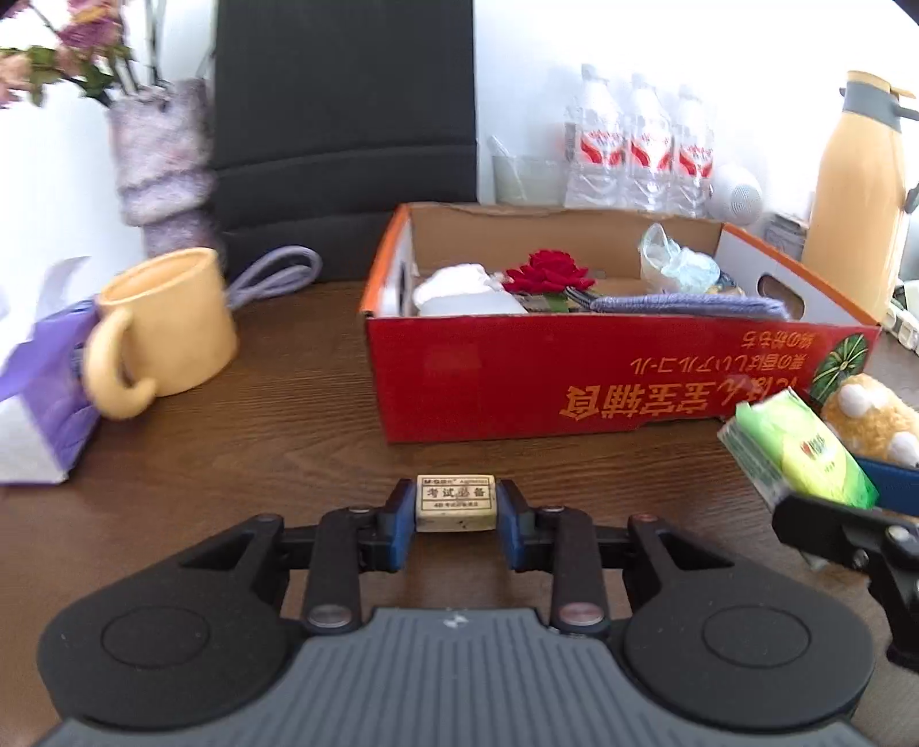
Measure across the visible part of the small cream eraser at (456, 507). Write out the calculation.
Physical size ≈ 2.0 cm
Edge pixels: (456, 474), (456, 532)
Size in pixels = 532 − 474 = 58 px
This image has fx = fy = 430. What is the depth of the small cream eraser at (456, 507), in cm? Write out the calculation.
Distance = focal length × physical size / size in pixels = 430 × 2.0 / 58 = 14.8 cm
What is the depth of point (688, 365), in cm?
19.0
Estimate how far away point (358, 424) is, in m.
0.230
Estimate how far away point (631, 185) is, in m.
0.425
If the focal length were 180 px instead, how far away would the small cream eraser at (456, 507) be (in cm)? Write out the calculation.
Distance = focal length × physical size / size in pixels = 180 × 2.0 / 58 = 6.2 cm
